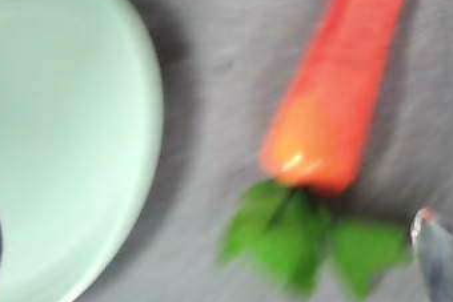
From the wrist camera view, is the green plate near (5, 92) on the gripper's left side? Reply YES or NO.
YES.
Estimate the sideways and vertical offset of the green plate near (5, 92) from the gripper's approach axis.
To line the gripper up with the green plate near (5, 92) in its own frame, it should move 113 millimeters left and 37 millimeters down.
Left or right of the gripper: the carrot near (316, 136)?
From the hand's current position, the carrot near (316, 136) is to the right.
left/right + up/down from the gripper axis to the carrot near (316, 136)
The sideways and vertical offset from the gripper's axis to the carrot near (316, 136) is 41 millimeters right and 22 millimeters down.
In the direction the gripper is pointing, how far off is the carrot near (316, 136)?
Counting only the direction the gripper points, the carrot near (316, 136) is ahead of the jaw tips by 101 millimeters.
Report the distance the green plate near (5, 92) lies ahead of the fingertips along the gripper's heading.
Along the gripper's pointing direction, the green plate near (5, 92) lies ahead of the fingertips by 196 millimeters.
